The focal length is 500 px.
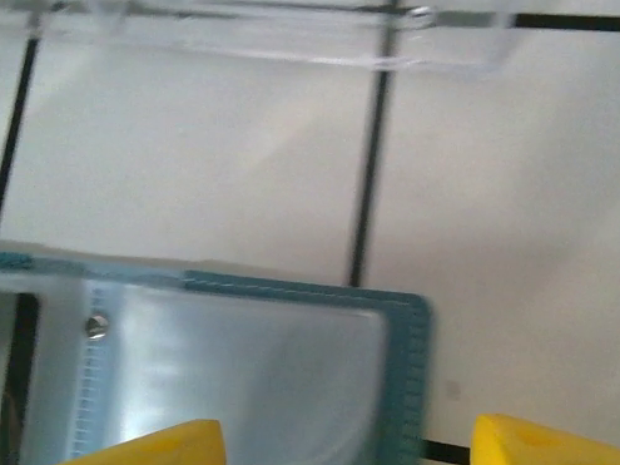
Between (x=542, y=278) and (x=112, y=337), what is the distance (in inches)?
3.93

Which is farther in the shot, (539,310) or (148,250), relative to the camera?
(148,250)

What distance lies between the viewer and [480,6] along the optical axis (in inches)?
4.64

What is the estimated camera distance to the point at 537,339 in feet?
0.334

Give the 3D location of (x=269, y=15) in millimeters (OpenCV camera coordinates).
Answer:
(-10, -55, 130)

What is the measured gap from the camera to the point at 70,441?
0.371 ft

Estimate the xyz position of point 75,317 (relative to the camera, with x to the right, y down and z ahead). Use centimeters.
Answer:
(-5.4, 2.0, 11.6)

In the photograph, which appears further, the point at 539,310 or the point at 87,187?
the point at 87,187

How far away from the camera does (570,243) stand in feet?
0.341

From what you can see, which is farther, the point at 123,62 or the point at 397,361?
the point at 123,62

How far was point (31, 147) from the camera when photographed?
0.455 feet

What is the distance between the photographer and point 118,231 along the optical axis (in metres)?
0.128

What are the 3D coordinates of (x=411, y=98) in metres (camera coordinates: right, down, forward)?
(0.024, -0.032, 0.118)

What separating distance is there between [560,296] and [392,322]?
0.036 metres

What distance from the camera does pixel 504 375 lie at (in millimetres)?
102

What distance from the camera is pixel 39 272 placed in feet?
0.400

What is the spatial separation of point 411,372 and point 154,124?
0.089 meters

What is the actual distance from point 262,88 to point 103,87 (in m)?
0.045

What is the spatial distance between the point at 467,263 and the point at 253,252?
50mm

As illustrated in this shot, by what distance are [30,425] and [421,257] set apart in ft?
0.320

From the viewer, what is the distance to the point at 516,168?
0.359ft
